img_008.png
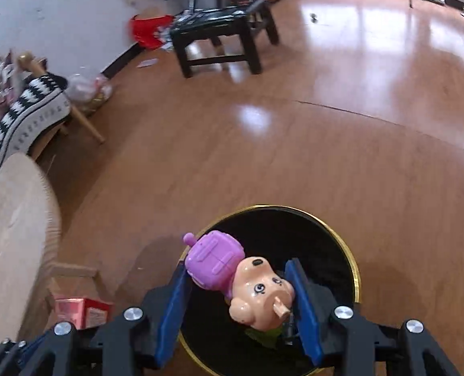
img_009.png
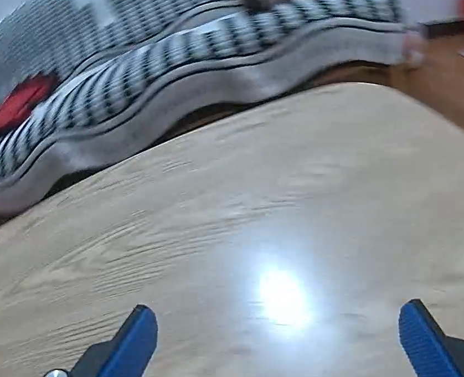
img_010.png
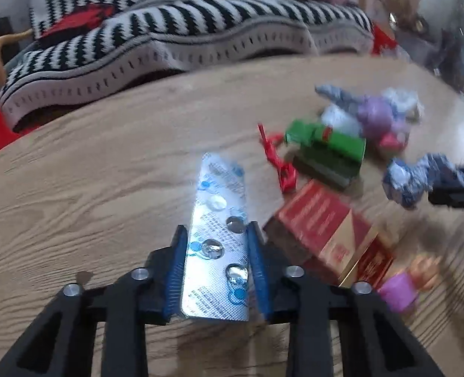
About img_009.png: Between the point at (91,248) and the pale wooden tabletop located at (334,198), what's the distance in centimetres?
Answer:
29.8 cm
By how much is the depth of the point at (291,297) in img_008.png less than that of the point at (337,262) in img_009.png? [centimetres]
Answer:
17.4 cm
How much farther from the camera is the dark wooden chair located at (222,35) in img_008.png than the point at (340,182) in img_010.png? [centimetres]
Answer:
71.7 cm
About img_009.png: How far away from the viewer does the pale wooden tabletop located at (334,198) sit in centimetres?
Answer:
32.3 cm
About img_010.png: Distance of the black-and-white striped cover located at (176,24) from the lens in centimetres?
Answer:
56.2 cm
